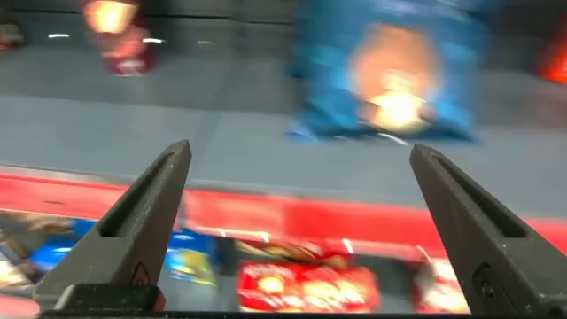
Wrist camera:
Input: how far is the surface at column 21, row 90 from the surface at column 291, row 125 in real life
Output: Close to 388 millimeters.
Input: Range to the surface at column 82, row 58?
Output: The depth is 473 millimeters.
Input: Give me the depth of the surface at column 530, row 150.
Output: Its depth is about 324 millimeters.
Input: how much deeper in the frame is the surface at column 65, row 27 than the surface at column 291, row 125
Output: The surface at column 65, row 27 sits 127 millimeters further back.
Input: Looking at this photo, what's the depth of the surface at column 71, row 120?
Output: The surface at column 71, row 120 sits about 362 millimeters away.
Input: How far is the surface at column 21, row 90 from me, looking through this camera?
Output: Estimated at 408 millimeters.
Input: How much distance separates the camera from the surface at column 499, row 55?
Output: Looks like 446 millimeters.
